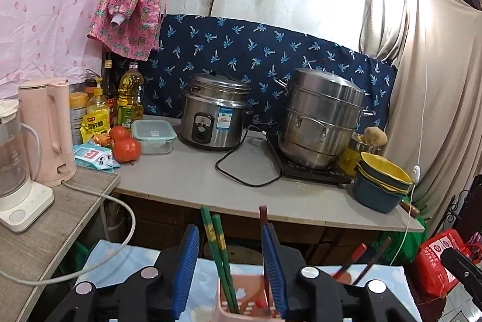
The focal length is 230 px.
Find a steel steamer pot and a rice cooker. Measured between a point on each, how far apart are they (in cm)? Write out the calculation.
Steel steamer pot: at (321, 119), depth ~ 66.3 cm
Rice cooker: at (214, 115), depth ~ 75.0 cm
Difference in the image plane ~ 34.1 cm
Depth difference = 75.0 - 66.3 = 8.7 cm
Total distance = sqrt(difference in the image plane**2 + depth difference**2) = sqrt(34.1**2 + 8.7**2) = 35.2 cm
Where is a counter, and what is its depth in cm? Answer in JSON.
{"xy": [229, 185], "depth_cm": 64.4}
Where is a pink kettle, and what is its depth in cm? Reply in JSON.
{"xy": [48, 130], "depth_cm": 36.5}
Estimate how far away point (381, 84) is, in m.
0.879
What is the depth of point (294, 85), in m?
0.704
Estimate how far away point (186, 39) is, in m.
0.880
